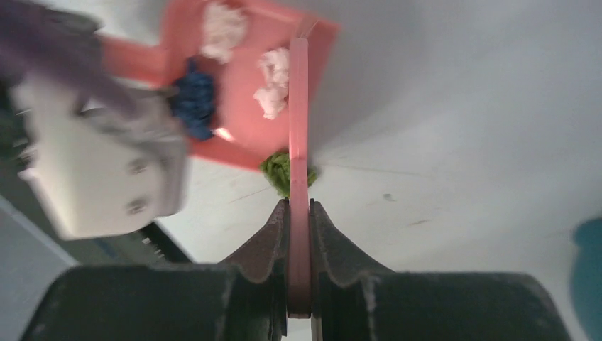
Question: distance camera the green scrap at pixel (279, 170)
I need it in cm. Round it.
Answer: 29 centimetres

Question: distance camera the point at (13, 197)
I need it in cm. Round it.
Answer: 36 centimetres

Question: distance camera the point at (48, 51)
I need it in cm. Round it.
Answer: 12 centimetres

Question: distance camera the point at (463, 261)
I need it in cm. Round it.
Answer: 34 centimetres

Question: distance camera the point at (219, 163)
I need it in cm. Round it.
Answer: 31 centimetres

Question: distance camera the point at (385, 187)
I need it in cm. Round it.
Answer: 31 centimetres

